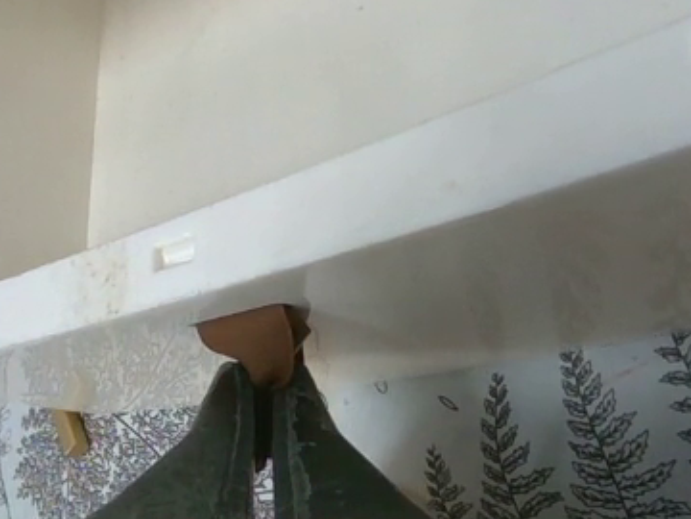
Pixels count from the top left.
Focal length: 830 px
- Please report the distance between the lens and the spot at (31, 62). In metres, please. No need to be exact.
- 0.25 metres
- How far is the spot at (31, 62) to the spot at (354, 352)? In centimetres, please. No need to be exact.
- 15 centimetres
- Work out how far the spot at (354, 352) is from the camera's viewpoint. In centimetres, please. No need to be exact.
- 16 centimetres
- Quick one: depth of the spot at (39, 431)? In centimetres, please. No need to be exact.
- 26 centimetres
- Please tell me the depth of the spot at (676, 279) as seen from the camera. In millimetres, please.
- 125 millimetres
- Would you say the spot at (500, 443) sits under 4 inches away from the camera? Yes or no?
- No
